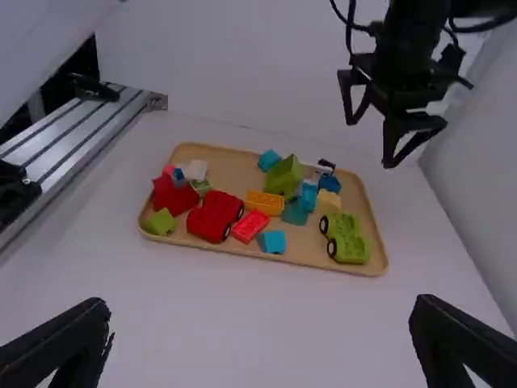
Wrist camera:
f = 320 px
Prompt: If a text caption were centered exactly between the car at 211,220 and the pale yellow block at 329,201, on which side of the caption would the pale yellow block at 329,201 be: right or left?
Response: Right.

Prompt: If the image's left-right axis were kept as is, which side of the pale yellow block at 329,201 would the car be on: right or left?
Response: Left.

